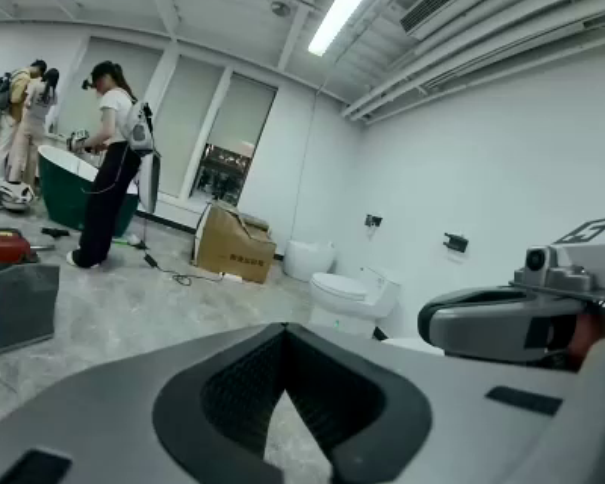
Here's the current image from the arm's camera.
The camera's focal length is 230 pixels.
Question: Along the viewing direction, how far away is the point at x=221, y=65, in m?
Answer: 2.71 m

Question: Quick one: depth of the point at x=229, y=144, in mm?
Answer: 3094 mm

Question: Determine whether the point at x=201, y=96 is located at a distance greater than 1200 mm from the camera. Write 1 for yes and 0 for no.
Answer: 1

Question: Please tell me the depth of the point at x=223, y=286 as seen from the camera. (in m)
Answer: 1.99 m

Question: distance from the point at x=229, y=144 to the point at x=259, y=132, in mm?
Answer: 501 mm

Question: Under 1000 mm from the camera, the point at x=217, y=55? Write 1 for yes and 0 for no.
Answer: 0

